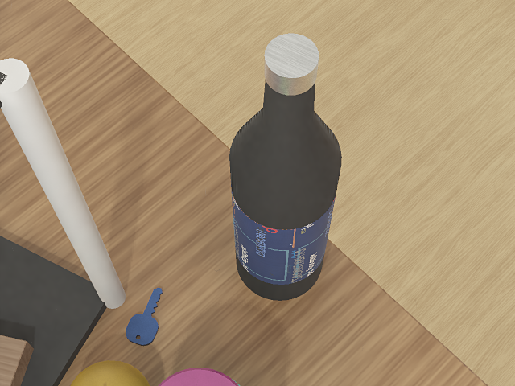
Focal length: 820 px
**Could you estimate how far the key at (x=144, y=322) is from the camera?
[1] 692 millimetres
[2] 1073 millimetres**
[1]

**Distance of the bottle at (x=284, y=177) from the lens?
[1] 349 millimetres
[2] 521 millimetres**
[2]

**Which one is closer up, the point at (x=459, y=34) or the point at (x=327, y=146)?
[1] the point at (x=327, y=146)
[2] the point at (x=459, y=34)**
[1]

